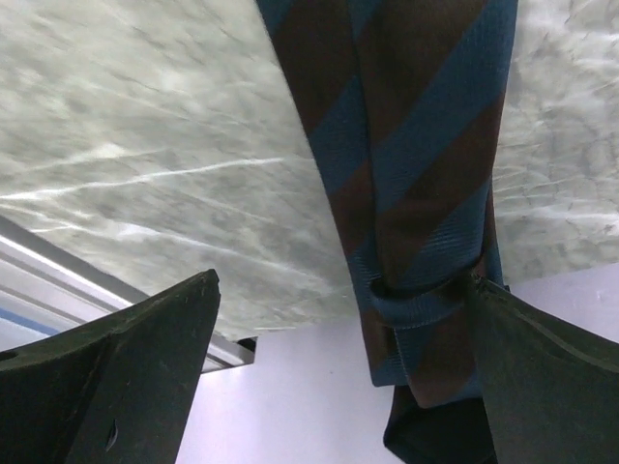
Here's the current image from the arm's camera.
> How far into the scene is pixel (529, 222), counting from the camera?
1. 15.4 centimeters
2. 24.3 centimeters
1
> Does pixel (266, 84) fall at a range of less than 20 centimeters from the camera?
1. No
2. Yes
2
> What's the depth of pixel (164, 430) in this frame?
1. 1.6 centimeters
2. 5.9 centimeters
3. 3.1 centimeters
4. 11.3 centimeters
4
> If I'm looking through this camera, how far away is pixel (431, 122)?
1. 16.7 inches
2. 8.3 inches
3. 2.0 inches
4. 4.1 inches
4
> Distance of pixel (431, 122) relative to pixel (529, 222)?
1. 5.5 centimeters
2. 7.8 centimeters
2
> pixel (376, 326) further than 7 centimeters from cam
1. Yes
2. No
1
